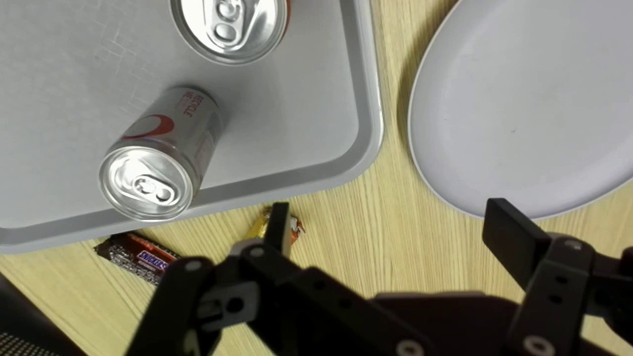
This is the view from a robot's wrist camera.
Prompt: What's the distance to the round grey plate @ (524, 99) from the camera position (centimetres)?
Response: About 31.6 centimetres from the camera.

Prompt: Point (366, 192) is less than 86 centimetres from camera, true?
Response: yes

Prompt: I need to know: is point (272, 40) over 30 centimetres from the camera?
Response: no

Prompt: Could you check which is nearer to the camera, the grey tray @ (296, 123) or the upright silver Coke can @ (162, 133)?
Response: It looks like the upright silver Coke can is nearer.

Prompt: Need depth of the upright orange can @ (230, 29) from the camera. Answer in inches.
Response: 7.0 inches, roughly.

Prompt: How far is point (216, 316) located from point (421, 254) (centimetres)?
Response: My estimate is 35.2 centimetres.

